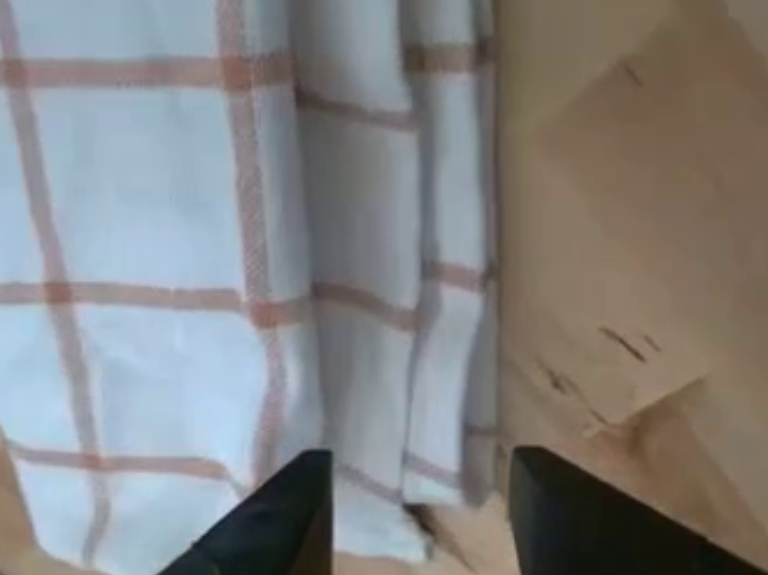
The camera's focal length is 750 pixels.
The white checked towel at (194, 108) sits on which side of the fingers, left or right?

Left, I think.

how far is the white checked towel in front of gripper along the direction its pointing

Close to 7 centimeters.

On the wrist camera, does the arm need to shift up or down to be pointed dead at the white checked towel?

Direction: up.

